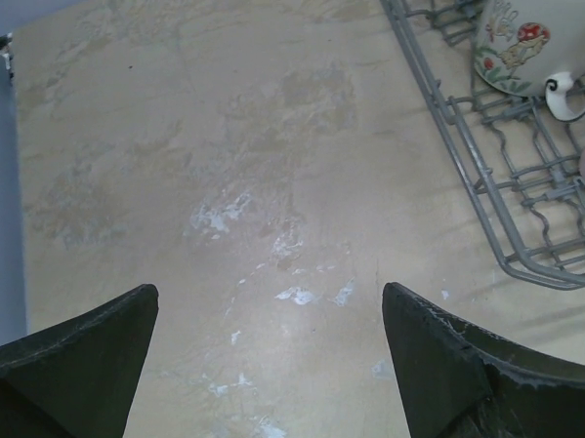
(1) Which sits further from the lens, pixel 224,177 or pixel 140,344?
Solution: pixel 224,177
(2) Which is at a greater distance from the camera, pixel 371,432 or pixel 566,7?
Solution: pixel 371,432
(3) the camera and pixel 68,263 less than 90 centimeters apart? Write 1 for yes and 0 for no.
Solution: 1
